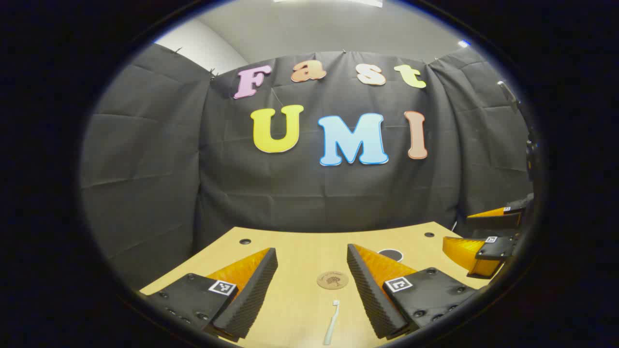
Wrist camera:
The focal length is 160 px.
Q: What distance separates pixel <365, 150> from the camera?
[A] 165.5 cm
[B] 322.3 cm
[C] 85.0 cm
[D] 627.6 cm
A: [C]
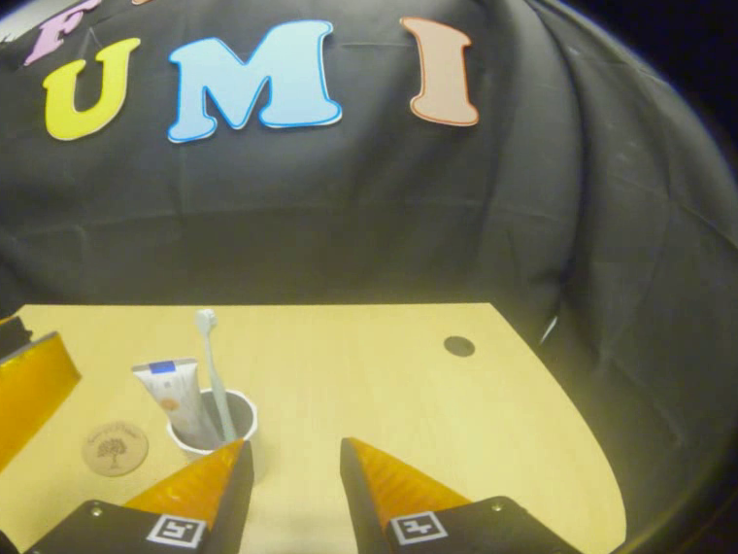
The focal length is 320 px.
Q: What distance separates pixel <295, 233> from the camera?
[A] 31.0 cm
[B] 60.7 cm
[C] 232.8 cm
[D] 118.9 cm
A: [B]
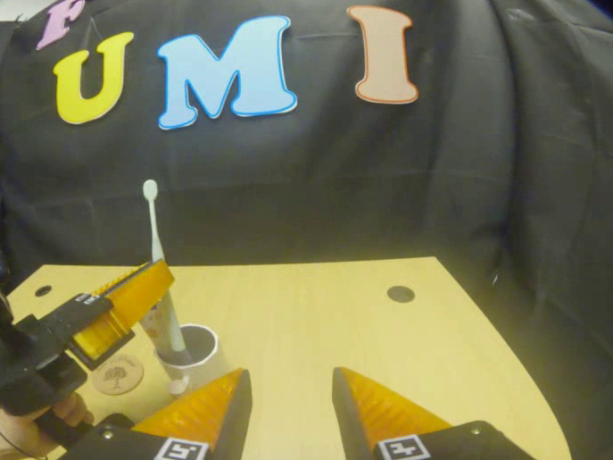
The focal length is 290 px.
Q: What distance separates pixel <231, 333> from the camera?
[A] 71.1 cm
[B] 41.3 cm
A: [B]
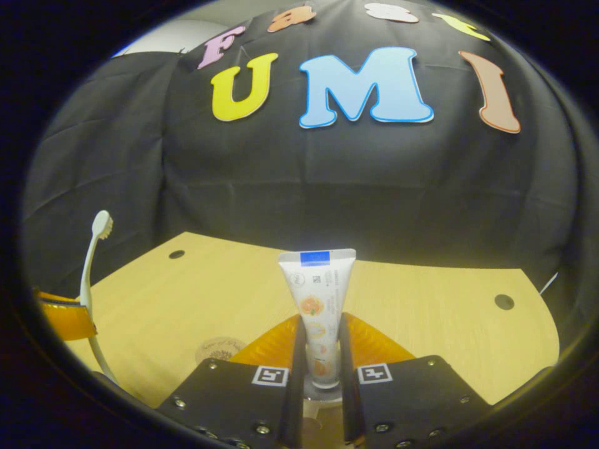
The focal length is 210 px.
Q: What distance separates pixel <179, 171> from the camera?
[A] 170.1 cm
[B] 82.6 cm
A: [B]
